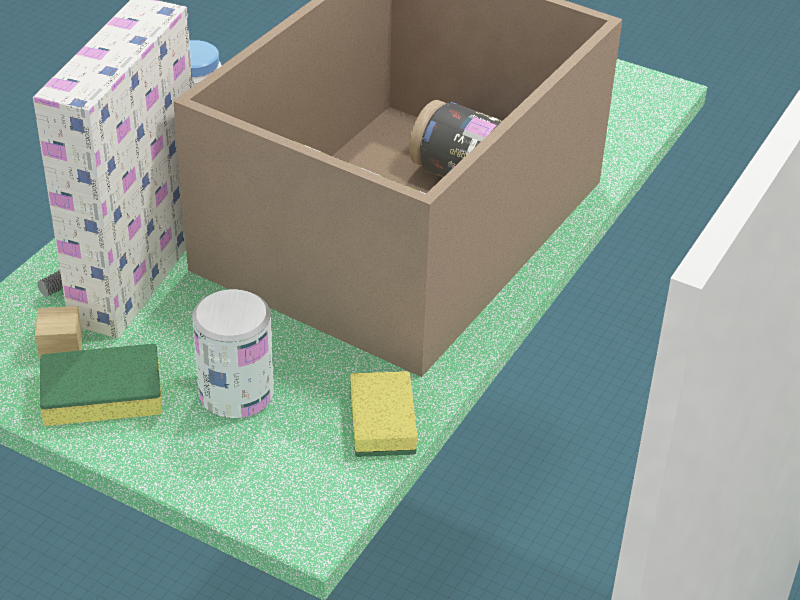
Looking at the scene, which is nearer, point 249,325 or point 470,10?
point 249,325

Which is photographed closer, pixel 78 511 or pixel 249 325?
pixel 249 325

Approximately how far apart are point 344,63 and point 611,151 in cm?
34.5

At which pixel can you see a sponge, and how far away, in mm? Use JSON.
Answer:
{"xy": [100, 384], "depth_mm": 1484}

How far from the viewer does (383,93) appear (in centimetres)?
188.0

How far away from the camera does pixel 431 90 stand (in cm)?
185.4

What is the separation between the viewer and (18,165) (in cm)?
333.0

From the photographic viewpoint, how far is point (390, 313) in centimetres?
151.7

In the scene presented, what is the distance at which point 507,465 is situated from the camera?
2.695m

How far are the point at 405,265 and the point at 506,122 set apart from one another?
0.583ft

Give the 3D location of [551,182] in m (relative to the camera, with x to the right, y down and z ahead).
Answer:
(0.165, -0.128, 1.660)

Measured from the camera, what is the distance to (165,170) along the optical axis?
158.4 centimetres

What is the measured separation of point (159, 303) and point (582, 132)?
49.9 cm

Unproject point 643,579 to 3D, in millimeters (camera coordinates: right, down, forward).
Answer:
(178, 205, 1117)

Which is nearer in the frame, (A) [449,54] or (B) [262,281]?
(B) [262,281]

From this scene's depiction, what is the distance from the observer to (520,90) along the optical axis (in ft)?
5.832

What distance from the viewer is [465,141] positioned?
172.7cm

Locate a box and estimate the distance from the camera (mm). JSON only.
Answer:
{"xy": [117, 162], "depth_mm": 1473}

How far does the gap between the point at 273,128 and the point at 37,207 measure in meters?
1.658
